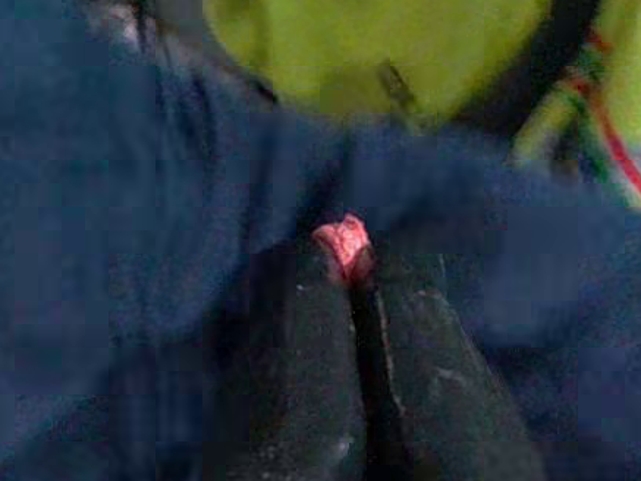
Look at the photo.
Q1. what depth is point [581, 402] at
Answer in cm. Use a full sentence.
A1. Point [581, 402] lies at roughly 10.6 cm from the camera.

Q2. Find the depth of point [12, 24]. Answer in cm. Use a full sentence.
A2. Point [12, 24] has a depth from the camera of 8.6 cm.

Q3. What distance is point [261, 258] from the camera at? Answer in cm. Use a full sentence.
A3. The camera is separated from point [261, 258] by 9.5 cm.

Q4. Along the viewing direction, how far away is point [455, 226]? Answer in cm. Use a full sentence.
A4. As far as I can tell, point [455, 226] is 10.1 cm from the camera.

